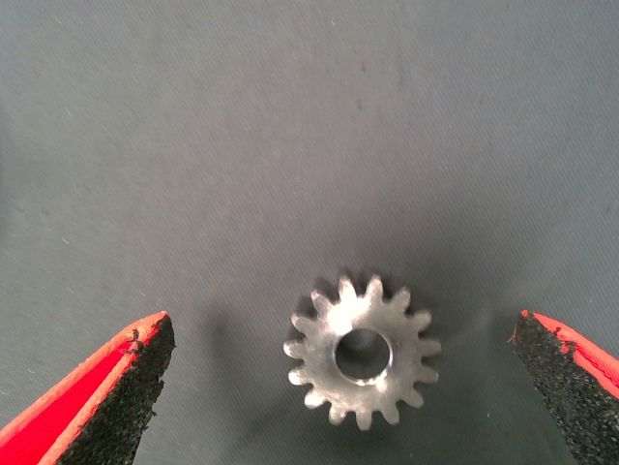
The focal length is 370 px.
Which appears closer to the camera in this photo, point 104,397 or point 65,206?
point 104,397

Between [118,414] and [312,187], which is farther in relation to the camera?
[312,187]

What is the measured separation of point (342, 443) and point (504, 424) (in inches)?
2.15

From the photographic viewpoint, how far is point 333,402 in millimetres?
104

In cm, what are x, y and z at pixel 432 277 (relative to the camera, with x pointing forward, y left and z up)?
(12.1, -3.9, -1.2)

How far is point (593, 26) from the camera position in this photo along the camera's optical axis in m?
0.11

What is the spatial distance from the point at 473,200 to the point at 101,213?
123 millimetres

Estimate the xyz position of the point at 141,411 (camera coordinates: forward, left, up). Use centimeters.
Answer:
(8.0, 3.7, -3.7)

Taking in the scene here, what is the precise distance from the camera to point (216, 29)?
0.12 meters

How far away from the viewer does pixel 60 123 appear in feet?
0.40

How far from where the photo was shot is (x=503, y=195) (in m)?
0.12

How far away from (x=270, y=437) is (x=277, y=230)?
0.07 metres

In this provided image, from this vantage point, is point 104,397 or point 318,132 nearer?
point 104,397

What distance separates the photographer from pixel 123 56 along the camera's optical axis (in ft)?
0.39

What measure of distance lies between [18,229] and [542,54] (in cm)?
18.1

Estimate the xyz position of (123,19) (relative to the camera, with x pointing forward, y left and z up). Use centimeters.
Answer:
(11.8, 6.1, 7.1)

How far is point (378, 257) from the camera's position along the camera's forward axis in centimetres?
12.2

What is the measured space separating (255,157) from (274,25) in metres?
0.04

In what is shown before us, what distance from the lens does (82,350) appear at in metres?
0.13

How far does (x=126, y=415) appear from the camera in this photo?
0.243ft

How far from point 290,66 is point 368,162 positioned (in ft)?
0.13
